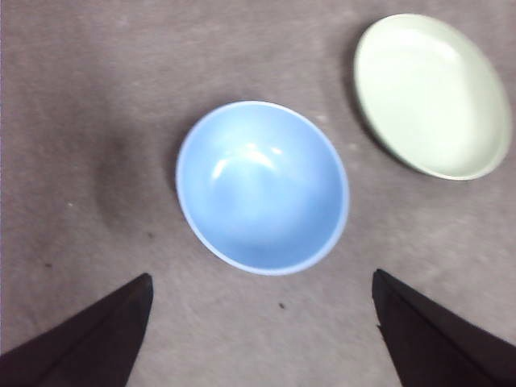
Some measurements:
Would you say the plate at x=433, y=95 is left or right of the gripper?

Easy: right.

I want to know the distance between the gripper fingertips and the bowl at x=263, y=187. Measure in inches. Roughly is fine.

approx 8 in

Would the gripper still be short of the plate at x=433, y=95 after advancing 8.1 in in the direction it points?

Yep.

